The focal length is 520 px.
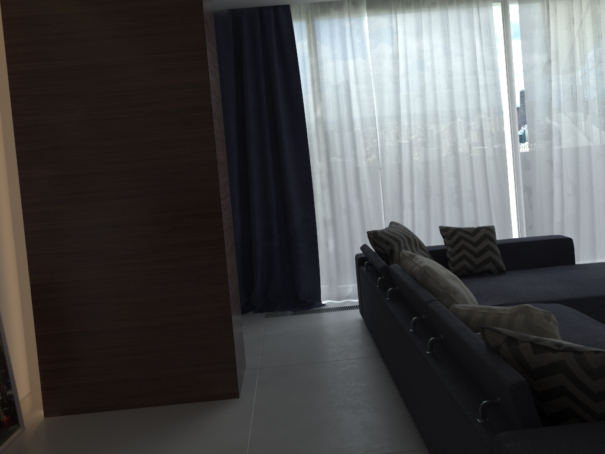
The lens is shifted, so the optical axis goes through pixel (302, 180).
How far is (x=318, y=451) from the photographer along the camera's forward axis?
7.31 ft

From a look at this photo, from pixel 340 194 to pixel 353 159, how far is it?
1.07ft

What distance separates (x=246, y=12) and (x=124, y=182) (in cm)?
219

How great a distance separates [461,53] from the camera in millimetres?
4483

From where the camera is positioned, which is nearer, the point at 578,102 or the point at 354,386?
the point at 354,386

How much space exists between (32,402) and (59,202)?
115 cm

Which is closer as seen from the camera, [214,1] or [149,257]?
[149,257]

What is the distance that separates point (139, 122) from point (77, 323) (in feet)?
3.65

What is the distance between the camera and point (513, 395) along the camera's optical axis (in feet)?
4.53

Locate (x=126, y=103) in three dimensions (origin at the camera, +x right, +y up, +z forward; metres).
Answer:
(-0.93, 0.41, 2.74)

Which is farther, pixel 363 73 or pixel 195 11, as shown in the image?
pixel 363 73

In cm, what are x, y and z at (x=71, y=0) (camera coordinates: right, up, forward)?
(-120, 94, 272)

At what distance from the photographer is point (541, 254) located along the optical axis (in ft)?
12.8

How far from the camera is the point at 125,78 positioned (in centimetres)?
274

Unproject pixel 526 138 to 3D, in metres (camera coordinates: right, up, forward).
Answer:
(2.02, 0.38, 4.71)

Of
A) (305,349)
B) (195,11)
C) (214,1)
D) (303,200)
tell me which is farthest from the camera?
(303,200)

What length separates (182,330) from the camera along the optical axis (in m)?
2.79

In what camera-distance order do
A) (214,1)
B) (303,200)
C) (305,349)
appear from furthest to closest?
1. (303,200)
2. (214,1)
3. (305,349)

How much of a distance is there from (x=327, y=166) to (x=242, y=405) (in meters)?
2.23

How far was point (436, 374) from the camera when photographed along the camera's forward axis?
1871mm

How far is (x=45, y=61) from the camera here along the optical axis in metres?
2.73

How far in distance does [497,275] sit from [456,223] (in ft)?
3.06

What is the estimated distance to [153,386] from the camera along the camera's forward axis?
110 inches
